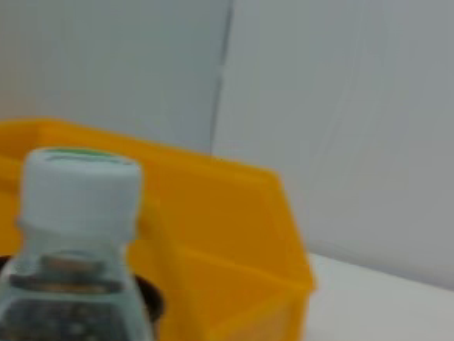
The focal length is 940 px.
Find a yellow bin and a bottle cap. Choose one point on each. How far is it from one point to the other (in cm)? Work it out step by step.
Yellow bin: pixel (220, 245), depth ≈ 58.8 cm
Bottle cap: pixel (76, 190), depth ≈ 23.3 cm
Gap in the image plane ≈ 11.2 cm
Depth gap = 58.8 - 23.3 = 35.5 cm
Straight-line distance = √(gap in the image plane² + depth gap²) = √(11.2² + 35.5²) = 37.2 cm
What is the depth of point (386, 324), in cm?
69.2
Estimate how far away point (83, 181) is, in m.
0.23
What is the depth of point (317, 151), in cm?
86.6
